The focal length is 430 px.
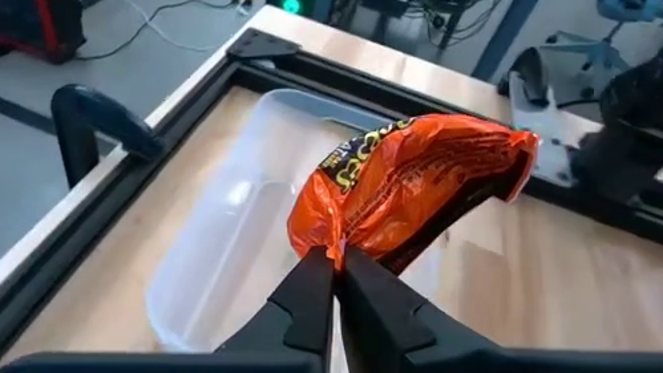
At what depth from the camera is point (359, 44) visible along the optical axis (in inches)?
20.67

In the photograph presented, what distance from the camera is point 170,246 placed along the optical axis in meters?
0.279

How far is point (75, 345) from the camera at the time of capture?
0.223m

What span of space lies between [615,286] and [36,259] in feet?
1.390

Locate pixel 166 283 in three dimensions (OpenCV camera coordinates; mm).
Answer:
(-104, 61, 261)

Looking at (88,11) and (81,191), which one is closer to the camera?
(81,191)

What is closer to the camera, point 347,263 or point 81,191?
point 347,263

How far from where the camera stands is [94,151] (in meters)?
0.343

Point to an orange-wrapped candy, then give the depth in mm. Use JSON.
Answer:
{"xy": [409, 190], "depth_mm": 115}

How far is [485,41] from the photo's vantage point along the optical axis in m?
2.626

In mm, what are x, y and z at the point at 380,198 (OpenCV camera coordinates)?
(13, 3, 114)

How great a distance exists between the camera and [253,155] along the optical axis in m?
0.356

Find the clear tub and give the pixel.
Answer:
(237, 236)

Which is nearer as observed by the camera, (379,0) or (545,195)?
(545,195)

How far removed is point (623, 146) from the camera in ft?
1.236

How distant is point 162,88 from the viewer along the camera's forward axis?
174.1 cm

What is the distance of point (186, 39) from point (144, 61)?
0.290 m

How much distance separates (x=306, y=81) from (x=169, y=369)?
0.419 m

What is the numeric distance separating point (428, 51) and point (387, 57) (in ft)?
6.672
